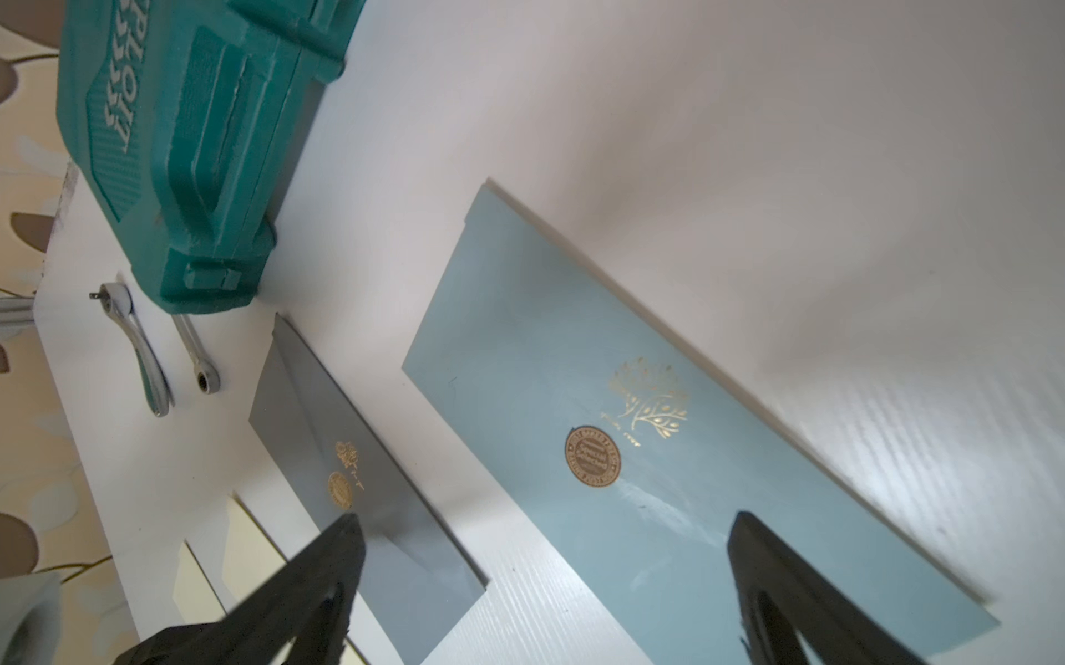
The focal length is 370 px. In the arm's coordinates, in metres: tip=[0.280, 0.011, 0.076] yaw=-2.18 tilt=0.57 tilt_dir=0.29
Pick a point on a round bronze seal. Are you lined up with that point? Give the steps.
Round bronze seal: pixel (593, 457)
Where the gripper would land: (619, 434)
Error right in the image ~ -0.012 m
Error up in the image ~ -0.013 m
Image right, in the arm's axes = (cos(yaw), sin(yaw)) = (cos(-2.18), sin(-2.18)) = (-0.572, -0.820)
Image up, in the arm's axes = (-sin(yaw), cos(yaw)) = (0.820, -0.572)
Move = error right * image right + error up * image up = -0.012 * (-0.572, -0.820) + (-0.013) * (0.820, -0.572) = (-0.004, 0.017) m
New position = tip + move = (0.280, 0.011) + (-0.004, 0.017) = (0.276, 0.028) m
Distance to move = sqrt((-0.004)**2 + 0.017**2) = 0.017 m
Lined up (within 0.02 m)? 0.017 < 0.02, so yes
